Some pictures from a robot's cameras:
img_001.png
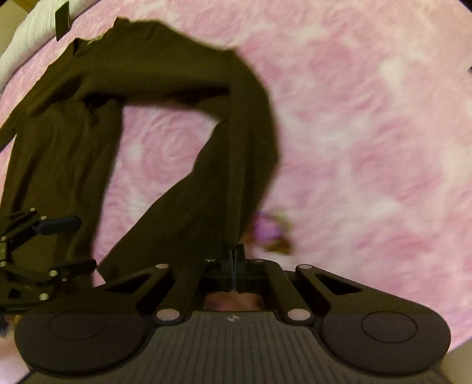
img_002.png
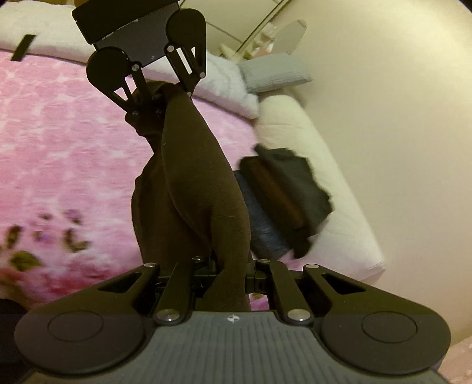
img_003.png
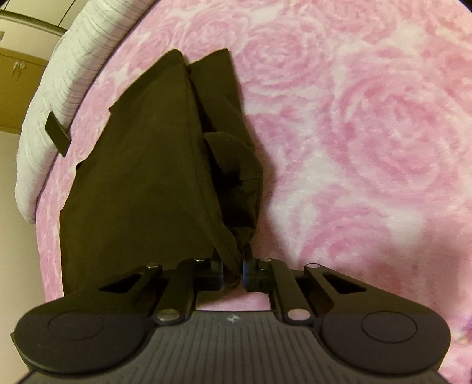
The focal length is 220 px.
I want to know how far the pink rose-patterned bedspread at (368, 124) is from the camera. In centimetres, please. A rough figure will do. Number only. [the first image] 18
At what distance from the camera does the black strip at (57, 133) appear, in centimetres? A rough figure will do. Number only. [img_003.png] 51
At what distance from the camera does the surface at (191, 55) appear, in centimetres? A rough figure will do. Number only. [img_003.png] 24
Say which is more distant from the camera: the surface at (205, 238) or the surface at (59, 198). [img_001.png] surface at (59, 198)
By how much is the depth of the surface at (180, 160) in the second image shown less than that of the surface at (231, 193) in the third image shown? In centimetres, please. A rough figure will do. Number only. 3
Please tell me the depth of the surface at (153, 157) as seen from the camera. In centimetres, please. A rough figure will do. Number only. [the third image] 21
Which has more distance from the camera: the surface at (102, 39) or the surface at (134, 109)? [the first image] surface at (102, 39)
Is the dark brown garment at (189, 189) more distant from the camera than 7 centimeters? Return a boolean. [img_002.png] True
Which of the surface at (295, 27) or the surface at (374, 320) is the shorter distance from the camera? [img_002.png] surface at (374, 320)
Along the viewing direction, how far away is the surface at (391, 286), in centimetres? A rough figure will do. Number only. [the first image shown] 15
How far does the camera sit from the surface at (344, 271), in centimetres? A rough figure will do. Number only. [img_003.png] 13
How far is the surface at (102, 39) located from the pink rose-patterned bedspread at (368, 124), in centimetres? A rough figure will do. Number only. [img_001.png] 51
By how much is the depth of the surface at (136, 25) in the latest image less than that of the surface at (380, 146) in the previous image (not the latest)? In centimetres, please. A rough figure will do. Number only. 46
